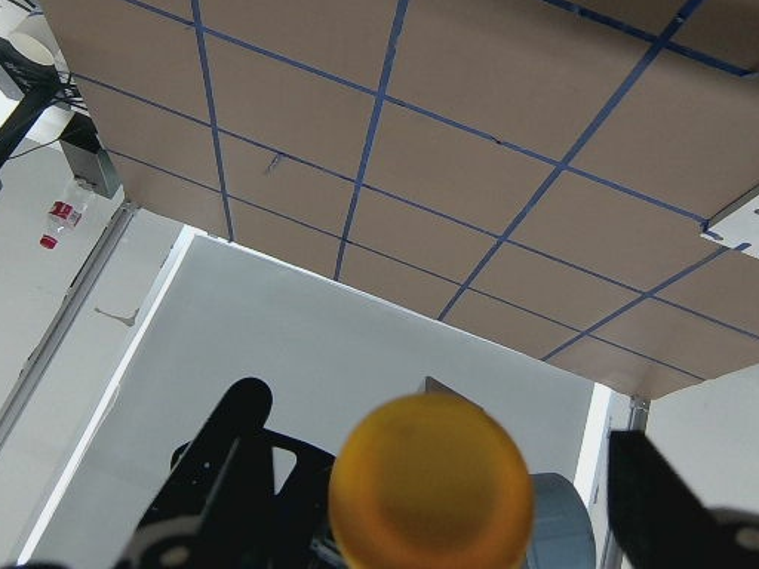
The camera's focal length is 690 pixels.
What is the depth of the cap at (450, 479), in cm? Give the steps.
True span ≈ 3.6 cm
Edges: (331, 479), (531, 479)
Span in pixels = 531 - 331 = 200 px
Depth = focal length × true span / span in pixels = 690 × 3.6 / 200 = 12.4 cm
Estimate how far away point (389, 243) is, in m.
1.222
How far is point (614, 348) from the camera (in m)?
1.305
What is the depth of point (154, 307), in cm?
253.3
